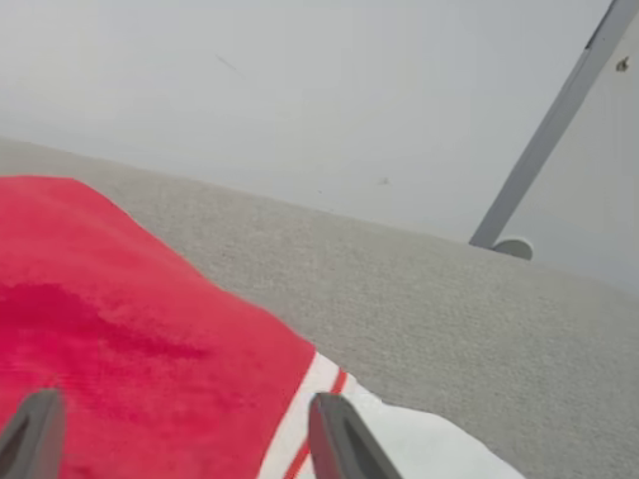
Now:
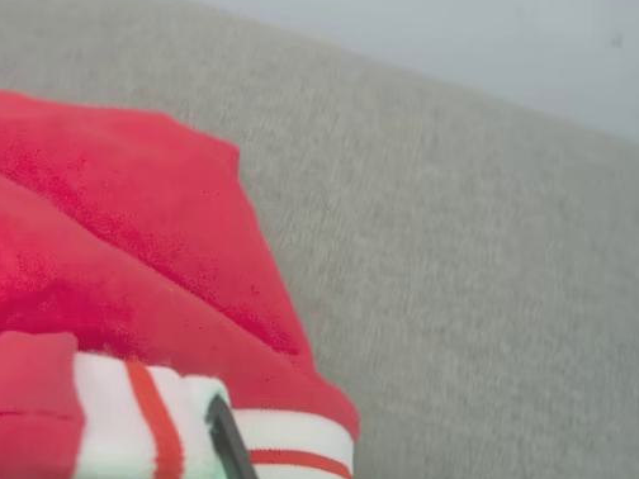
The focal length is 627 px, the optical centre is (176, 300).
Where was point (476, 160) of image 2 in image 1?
[290, 229]
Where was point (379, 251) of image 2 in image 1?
[227, 278]
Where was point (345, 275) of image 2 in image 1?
hidden
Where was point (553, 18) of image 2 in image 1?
[340, 164]
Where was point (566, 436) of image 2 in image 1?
[381, 383]
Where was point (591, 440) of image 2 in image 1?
[401, 385]
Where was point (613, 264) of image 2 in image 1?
[397, 285]
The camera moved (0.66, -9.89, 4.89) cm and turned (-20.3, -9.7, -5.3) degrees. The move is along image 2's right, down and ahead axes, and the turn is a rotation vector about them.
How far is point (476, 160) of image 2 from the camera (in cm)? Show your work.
Match in image 1: (290, 229)
Lens distortion: small
With the camera's turn undone = (290, 229) rotated by (20.3, 9.7, 5.3) degrees = (444, -8)
Parallax in y = -8 - 160 = -168 px
Pixels from centre = -8 - 300 = -308 px
Depth = (focal length · move down - pixels from centre · move ahead) / parallax = (627 · (-9.89) - (-308) · 4.89) / (-168) = (-6201.03 - (-1506.12)) / (-168) = -4694.91 / (-168) = 27.9 cm
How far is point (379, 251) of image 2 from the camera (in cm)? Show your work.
Match in image 1: (227, 278)
Lens distortion: small
With the camera's turn undone = (227, 278) rotated by (20.3, 9.7, 5.3) degrees = (359, 49)
Parallax in y = 49 - 251 = -202 px
Pixels from centre = 49 - 300 = -251 px
Depth = (focal length · move down - pixels from centre · move ahead) / parallax = (627 · (-9.89) - (-251) · 4.89) / (-202) = (-6201.03 - (-1227.39)) / (-202) = -4973.64 / (-202) = 24.6 cm
